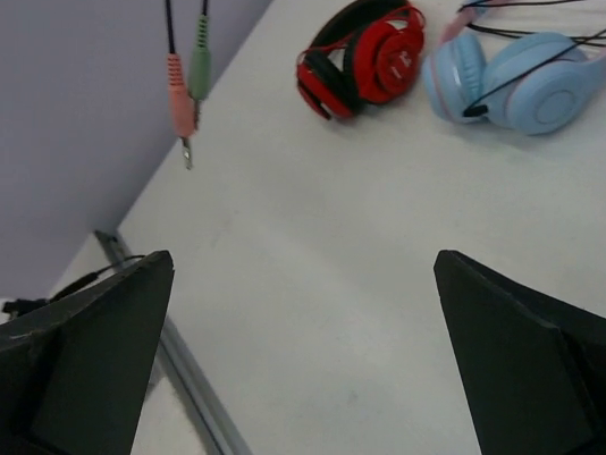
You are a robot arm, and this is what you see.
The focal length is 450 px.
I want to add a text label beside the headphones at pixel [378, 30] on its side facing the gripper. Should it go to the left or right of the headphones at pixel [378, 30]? left
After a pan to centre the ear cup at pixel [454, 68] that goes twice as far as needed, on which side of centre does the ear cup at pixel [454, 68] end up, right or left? left
